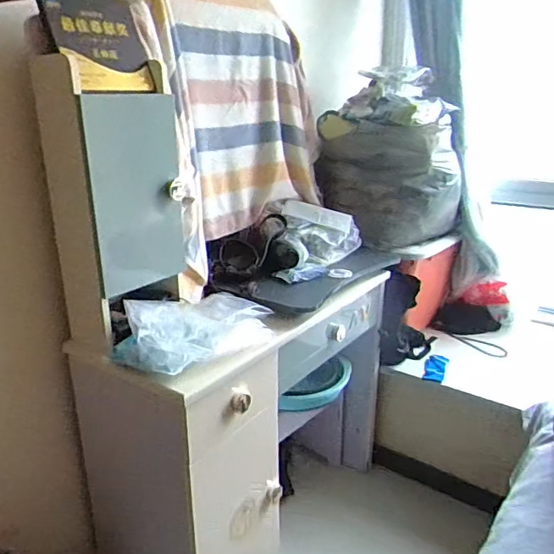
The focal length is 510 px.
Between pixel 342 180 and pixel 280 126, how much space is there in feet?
1.325

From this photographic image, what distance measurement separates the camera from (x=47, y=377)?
4.086 ft

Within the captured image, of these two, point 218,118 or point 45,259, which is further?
point 218,118

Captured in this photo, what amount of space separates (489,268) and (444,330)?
341 mm

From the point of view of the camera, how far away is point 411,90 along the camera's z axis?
6.670 ft

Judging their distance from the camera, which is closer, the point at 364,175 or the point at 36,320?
the point at 36,320

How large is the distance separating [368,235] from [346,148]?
1.093 feet

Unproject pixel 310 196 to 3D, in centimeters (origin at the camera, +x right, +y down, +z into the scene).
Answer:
(11.4, -27.3, 175.6)

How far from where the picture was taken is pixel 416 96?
1909 millimetres

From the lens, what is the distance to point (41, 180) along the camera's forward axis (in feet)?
3.741

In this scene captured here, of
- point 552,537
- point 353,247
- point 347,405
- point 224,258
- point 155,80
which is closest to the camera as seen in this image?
point 552,537

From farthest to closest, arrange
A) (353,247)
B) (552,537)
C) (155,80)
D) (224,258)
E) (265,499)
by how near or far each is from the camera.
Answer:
1. (353,247)
2. (224,258)
3. (265,499)
4. (155,80)
5. (552,537)

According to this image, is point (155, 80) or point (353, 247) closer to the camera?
point (155, 80)

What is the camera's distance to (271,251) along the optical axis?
153.2cm

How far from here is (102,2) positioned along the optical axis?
42.92 inches

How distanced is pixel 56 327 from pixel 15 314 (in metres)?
0.094

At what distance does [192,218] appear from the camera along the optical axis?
133.4 cm

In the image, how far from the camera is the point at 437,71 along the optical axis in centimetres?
187.0

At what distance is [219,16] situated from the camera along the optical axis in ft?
4.506

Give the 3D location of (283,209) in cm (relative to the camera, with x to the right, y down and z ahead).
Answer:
(2.1, -22.0, 168.2)

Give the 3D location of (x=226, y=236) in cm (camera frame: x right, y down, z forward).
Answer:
(-14.8, -11.8, 151.2)

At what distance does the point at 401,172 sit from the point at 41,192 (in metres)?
1.180

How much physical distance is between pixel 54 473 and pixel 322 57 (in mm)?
1888
